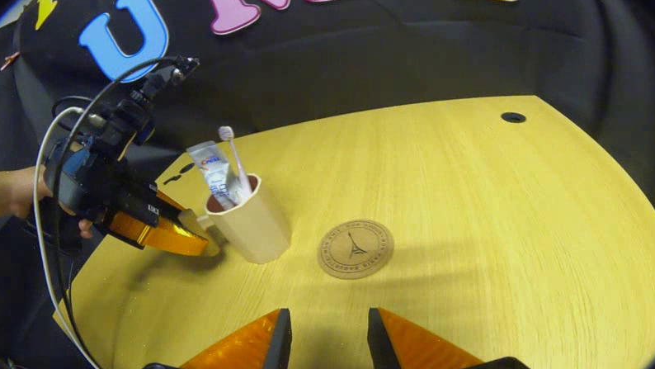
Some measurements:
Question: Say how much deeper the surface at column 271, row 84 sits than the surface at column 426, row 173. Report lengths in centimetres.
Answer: 22 cm

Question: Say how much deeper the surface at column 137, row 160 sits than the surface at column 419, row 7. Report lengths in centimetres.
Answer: 33 cm

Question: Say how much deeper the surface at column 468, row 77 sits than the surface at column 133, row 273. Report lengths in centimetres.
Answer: 13 cm

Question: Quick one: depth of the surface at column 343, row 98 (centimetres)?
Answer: 59 cm

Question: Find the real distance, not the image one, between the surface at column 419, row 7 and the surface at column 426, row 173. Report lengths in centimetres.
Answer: 39 cm

